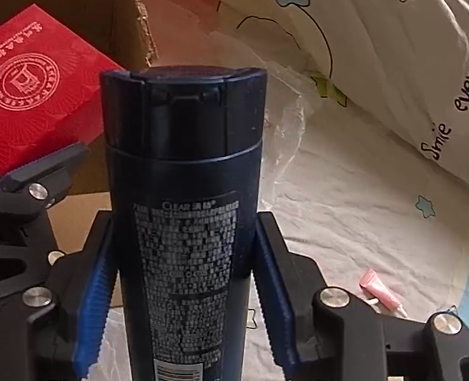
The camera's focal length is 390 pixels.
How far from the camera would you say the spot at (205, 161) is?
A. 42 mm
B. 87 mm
B
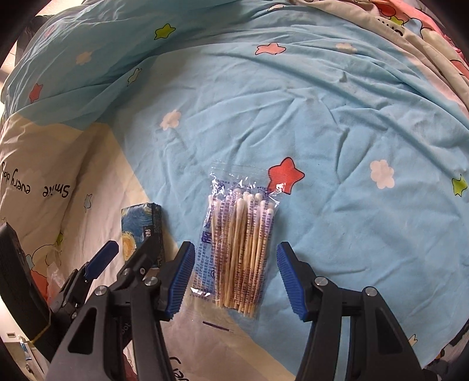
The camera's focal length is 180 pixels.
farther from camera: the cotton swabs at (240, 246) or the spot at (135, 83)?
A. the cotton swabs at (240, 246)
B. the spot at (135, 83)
B
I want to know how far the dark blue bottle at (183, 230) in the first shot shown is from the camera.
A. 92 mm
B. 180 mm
A
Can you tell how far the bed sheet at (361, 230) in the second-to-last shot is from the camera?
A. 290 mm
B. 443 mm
B
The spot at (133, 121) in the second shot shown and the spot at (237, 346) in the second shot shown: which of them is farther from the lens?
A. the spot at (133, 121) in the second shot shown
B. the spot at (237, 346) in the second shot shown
A
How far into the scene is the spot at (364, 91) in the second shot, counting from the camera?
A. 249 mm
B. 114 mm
B
